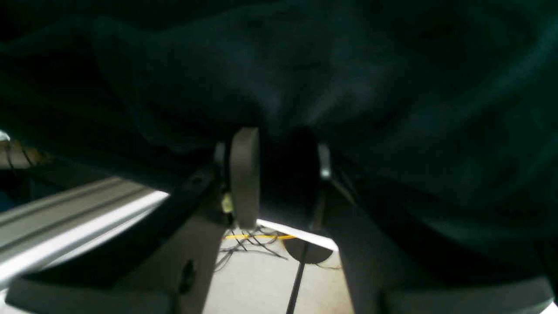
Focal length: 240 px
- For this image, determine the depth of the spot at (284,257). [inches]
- Roughly 41.1 in
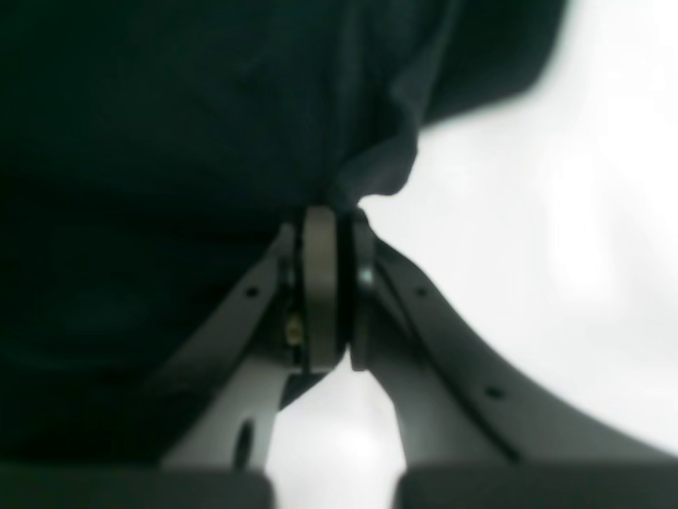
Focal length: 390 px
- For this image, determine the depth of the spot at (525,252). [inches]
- Roughly 5.5 in
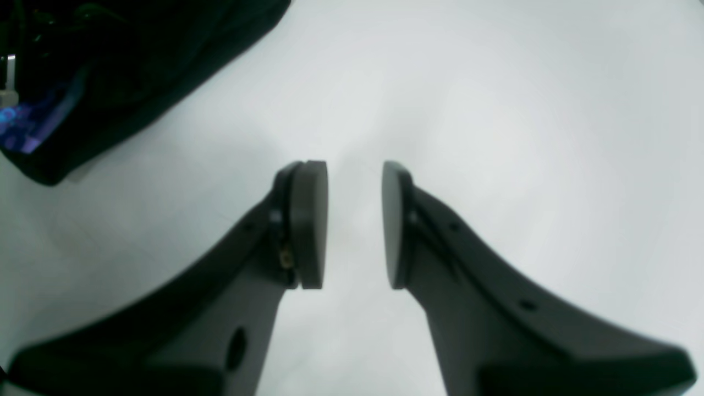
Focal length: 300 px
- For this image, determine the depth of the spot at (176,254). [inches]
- Roughly 7.8 in
